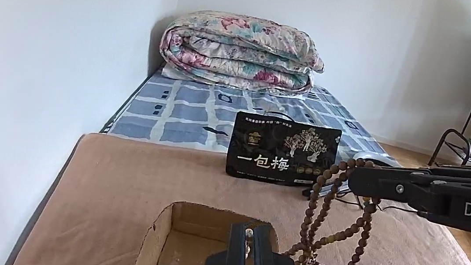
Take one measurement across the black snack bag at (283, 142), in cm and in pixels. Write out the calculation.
Physical span ≈ 14.1 cm
Endpoints: (276, 182), (288, 120)
Span in the image = √((288 − 276)² + (182 − 120)²) = 63 px
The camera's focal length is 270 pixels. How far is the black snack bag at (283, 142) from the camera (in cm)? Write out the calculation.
Distance = focal length × physical span / span in the image = 270 × 14.1 / 63 = 60.4 cm
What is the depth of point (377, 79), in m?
1.732
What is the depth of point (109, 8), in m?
0.523
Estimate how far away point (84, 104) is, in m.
0.538
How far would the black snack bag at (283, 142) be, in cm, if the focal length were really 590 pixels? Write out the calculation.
Distance = focal length × physical span / span in the image = 590 × 14.1 / 63 = 132.0 cm
